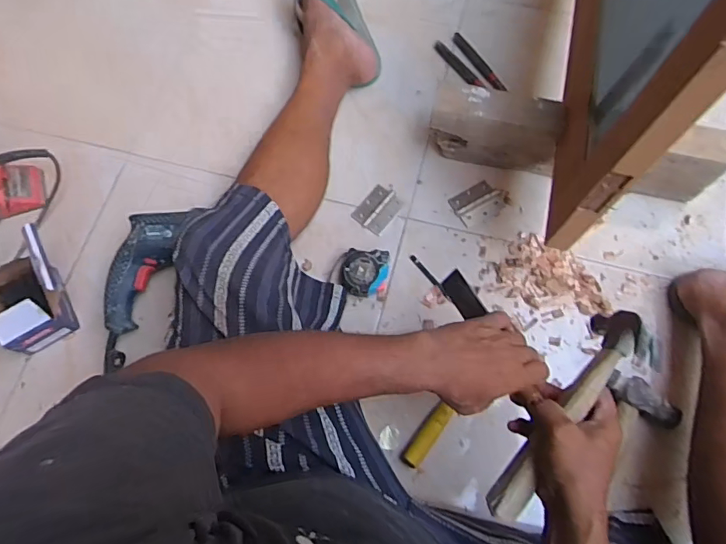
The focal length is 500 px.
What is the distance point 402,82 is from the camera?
0.914 meters

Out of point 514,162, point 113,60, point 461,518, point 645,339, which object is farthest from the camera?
point 113,60

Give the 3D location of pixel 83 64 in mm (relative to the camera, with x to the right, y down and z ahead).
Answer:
(-524, -390, 932)

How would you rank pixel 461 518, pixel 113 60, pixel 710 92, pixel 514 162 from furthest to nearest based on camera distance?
1. pixel 113 60
2. pixel 514 162
3. pixel 461 518
4. pixel 710 92

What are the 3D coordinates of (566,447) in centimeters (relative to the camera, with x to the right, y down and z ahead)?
(19.4, 16.8, 47.6)

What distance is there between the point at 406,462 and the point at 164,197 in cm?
57.5

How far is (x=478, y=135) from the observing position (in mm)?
776

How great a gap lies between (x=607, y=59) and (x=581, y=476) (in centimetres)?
59.3

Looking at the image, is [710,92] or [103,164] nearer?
[710,92]

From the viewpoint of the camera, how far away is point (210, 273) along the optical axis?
0.599m

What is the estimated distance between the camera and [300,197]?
2.416 feet

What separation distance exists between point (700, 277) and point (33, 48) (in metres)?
1.217

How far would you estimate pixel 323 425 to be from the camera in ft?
1.865

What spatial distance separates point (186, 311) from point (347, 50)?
52.0 cm

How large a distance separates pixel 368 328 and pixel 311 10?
1.769 ft

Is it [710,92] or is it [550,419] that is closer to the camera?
[710,92]

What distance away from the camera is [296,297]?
69.7 centimetres

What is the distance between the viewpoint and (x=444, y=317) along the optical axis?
0.753 metres

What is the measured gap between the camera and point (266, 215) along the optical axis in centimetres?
66.5

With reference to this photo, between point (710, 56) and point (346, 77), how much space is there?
55.8 centimetres

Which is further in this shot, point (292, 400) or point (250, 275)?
point (250, 275)

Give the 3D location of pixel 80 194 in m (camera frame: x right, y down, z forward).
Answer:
(-0.472, -0.129, 0.831)

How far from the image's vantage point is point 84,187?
2.742 ft
